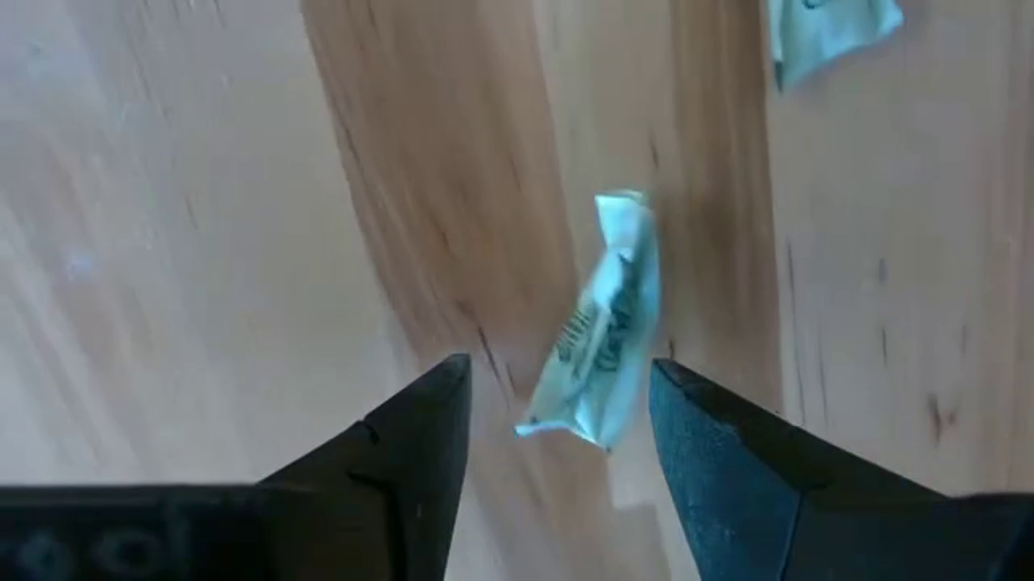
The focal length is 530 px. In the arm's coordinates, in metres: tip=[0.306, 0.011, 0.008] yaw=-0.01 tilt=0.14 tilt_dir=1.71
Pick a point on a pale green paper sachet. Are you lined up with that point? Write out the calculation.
Pale green paper sachet: at (584, 401)
Spot straight below the gripper: (567, 381)
Error right in the image ≈ 0.004 m
Error up in the image ≈ -0.005 m
Image right, in the arm's axes = (cos(yaw), sin(yaw)) = (cos(-0.01), sin(-0.01)) = (1.000, -0.010)
Image up, in the arm's axes = (-sin(yaw), cos(yaw)) = (0.010, 1.000)
Move = error right * image right + error up * image up = 0.004 * (1.000, -0.010) + (-0.005) * (0.010, 1.000) = (0.004, -0.005) m
Goal = tip + move = (0.306, 0.011) + (0.004, -0.005) = (0.310, 0.006) m
Distance to move = sqrt(0.004^2 + (-0.005)^2) = 0.006 m
Lined up (within 0.02 m)? 0.006 < 0.02, so yes
